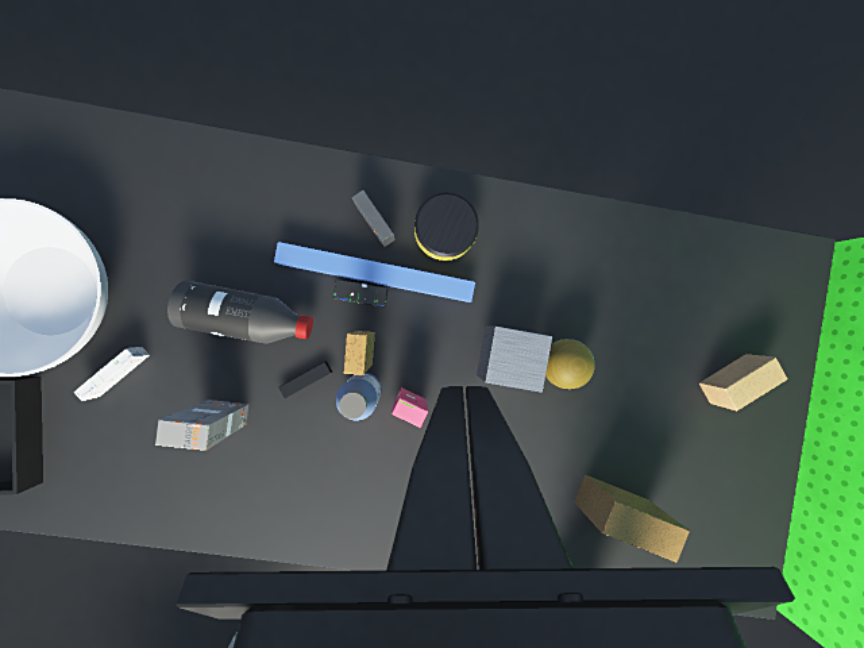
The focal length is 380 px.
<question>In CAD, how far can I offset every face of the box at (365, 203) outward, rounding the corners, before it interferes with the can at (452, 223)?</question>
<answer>2.8 cm.</answer>
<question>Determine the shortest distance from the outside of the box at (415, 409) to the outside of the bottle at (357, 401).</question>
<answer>2.1 cm.</answer>
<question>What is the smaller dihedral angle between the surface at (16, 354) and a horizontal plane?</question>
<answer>46 degrees.</answer>
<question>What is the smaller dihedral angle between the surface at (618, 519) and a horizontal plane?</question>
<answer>0 degrees.</answer>
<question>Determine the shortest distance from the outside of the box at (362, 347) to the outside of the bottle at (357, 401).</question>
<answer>1.1 cm.</answer>
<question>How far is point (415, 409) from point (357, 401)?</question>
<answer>7.3 cm.</answer>
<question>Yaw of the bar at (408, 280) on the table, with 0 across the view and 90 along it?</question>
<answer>11 degrees.</answer>
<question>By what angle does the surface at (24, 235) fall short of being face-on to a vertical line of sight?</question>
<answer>39 degrees.</answer>
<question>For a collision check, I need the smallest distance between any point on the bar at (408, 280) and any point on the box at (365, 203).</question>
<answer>2.5 cm.</answer>
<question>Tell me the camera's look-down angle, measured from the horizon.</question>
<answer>87 degrees.</answer>
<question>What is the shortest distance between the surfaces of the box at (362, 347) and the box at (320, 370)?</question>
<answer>3.4 cm.</answer>
